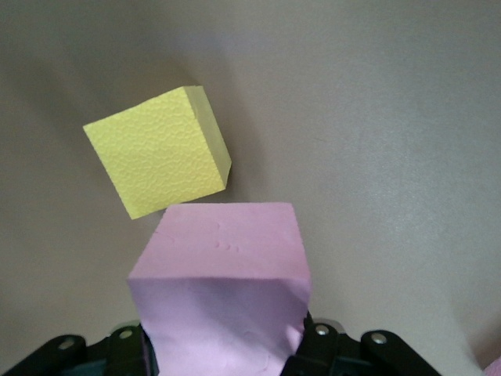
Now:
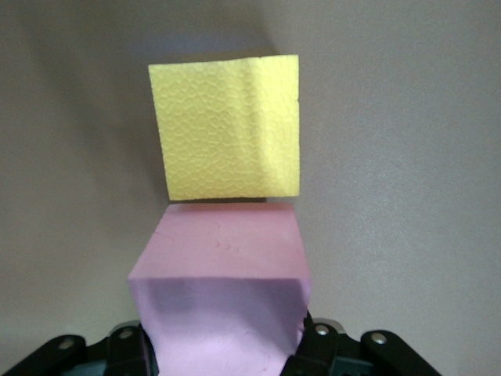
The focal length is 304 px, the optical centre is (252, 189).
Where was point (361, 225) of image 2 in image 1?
[312, 199]
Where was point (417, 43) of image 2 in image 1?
[300, 38]
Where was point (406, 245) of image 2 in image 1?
[358, 205]
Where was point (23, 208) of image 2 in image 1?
[43, 260]
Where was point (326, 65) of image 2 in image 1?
[235, 78]
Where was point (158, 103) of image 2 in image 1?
[98, 150]
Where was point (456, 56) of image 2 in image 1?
[335, 38]
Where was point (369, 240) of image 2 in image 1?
[325, 210]
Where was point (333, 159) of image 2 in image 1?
[268, 151]
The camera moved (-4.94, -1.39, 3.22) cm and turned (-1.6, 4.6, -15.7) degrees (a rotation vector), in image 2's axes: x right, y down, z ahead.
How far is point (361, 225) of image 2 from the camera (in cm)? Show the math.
Same point in image 1: (312, 199)
Lens distortion: small
Without the rotation = (312, 199) rotated by (1.6, -4.6, 15.7) degrees = (284, 203)
Parallax in x = 284 - 361 = -77 px
Pixels from centre = 284 - 252 = 32 px
Depth = (focal length * move right - pixels from centre * move ahead) / parallax = (304 * (-4.94) - 32 * 3.22) / (-77) = (-1501.76 - 103.04) / (-77) = -1604.8 / (-77) = 20.8 cm
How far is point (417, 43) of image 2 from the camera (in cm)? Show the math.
Same point in image 1: (300, 38)
Lens distortion: small
Without the rotation = (300, 38) rotated by (1.6, -4.6, 15.7) degrees = (316, 45)
Parallax in x = 316 - 417 = -101 px
Pixels from centre = 316 - 252 = 64 px
Depth = (focal length * move right - pixels from centre * move ahead) / parallax = (304 * (-4.94) - 64 * 3.22) / (-101) = (-1501.76 - 206.08) / (-101) = -1707.84 / (-101) = 16.9 cm
